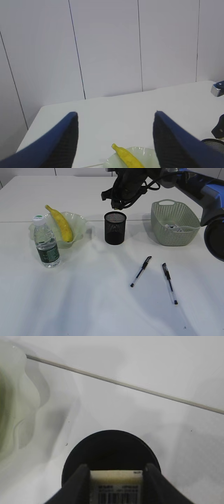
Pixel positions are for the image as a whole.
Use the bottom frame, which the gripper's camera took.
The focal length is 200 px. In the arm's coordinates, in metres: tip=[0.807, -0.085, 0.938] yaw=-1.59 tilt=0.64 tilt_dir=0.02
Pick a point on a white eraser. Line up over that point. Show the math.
White eraser: at (117, 491)
Going straight down, the gripper lands at: (115, 469)
Error right in the picture ≈ 0.001 m
Error up in the picture ≈ -0.012 m
Picture right, in the arm's axes = (cos(yaw), sin(yaw)) = (cos(-1.59), sin(-1.59)) = (-0.019, -1.000)
Picture up, in the arm's axes = (-sin(yaw), cos(yaw)) = (1.000, -0.019)
Move = error right × picture right + error up × picture up = 0.001 × (-0.019, -1.000) + (-0.012) × (1.000, -0.019) = (-0.012, -0.001) m
New position = tip + move = (0.807, -0.085) + (-0.012, -0.001) = (0.795, -0.086) m
Distance to move = √((-0.012)² + (-0.001)²) = 0.012 m
Already lined up (within 0.02 m)? 0.012 < 0.02, so yes
